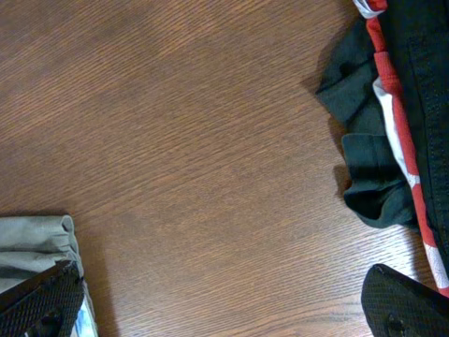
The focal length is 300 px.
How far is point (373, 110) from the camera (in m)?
0.23
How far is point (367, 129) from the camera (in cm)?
23.3
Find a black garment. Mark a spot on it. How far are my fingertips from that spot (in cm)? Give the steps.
Where the fingertips would meet: pixel (221, 279), depth ≈ 9.5 cm
Black garment: pixel (377, 196), depth ≈ 24.0 cm
Ahead = object depth - fingertip depth = 24.0 - 9.5 = 14.5 cm
Right of the fingertips ≈ 12.4 cm
Down from the fingertips ≈ -1.2 cm
Straight-line distance = √(ahead² + right² + down²) = √(14.5² + 12.4² + (-1.2)²) = 19.1 cm
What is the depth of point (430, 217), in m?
0.22
